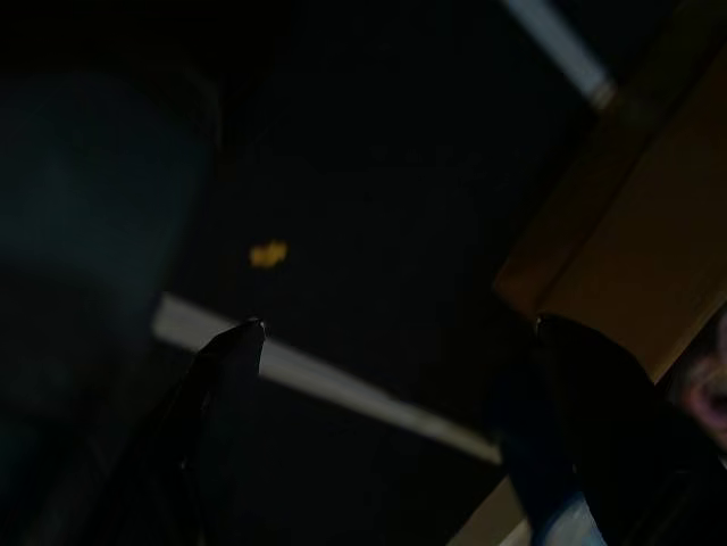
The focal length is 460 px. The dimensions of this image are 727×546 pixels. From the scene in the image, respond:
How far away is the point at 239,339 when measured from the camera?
97 mm

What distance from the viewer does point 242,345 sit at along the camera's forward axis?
0.097 meters

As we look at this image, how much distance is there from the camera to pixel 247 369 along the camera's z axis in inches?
3.89

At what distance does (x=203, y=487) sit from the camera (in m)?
0.072

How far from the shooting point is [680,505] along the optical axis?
62mm
